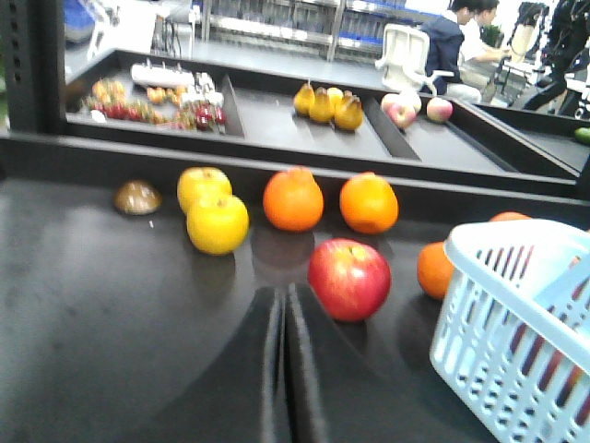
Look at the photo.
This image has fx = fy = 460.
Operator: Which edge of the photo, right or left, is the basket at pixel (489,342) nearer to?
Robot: right
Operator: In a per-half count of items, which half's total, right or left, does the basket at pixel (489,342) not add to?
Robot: left
